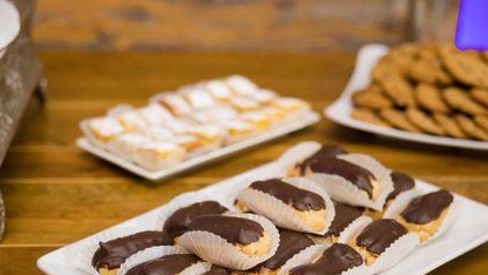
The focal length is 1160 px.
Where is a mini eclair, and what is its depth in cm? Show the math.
Pixel: (295, 202)
Endpoints: (243, 190), (331, 219)
Apparent size = sqrt((331 - 243)**2 + (219 - 190)**2) = 93 px
True size ~ 8.4 cm
Depth = focal length * true size / apparent size = 1160 * 8.4 / 93 = 104.8 cm
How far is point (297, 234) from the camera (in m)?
1.040
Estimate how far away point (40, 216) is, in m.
1.190
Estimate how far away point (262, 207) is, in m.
1.065
